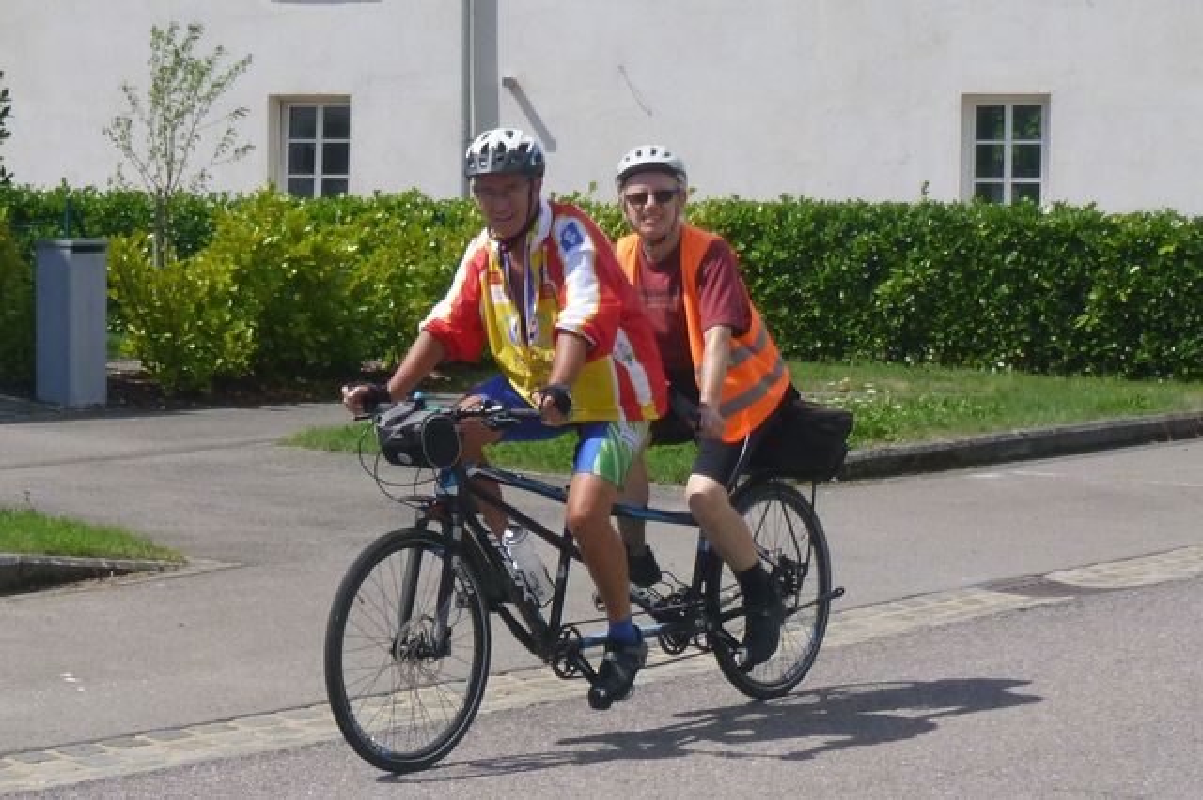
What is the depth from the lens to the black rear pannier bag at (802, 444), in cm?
1000.6
